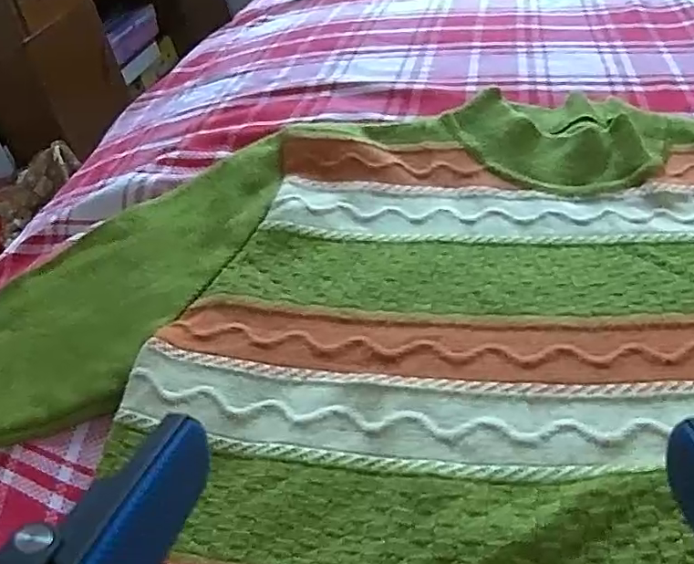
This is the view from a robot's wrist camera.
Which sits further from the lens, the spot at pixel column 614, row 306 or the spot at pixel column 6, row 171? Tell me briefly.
The spot at pixel column 6, row 171, I'd say.

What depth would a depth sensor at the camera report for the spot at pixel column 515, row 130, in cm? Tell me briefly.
Maybe 32.3 cm.

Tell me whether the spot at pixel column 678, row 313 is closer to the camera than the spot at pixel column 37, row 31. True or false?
True

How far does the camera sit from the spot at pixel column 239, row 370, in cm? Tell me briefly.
Close to 24.0 cm.

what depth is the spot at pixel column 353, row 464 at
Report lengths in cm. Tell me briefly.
I'd estimate 20.4 cm.

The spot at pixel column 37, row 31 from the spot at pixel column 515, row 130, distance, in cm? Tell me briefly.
Close to 148.7 cm.

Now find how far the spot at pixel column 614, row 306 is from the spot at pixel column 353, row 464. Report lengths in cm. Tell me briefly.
13.1 cm or so.

